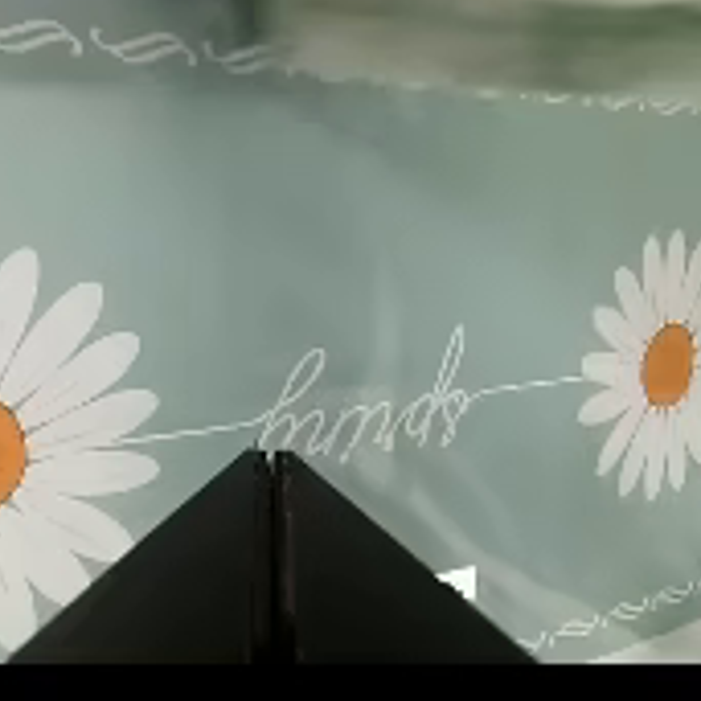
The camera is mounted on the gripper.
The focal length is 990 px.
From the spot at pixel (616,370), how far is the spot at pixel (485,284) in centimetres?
roughly 8.9cm
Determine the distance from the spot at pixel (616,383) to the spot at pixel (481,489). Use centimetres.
roughly 8.4cm
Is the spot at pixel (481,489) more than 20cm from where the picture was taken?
yep
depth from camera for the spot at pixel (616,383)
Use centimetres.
roughly 42.2cm
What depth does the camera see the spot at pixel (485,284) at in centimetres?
roughly 36.6cm
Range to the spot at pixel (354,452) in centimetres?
roughly 33.9cm
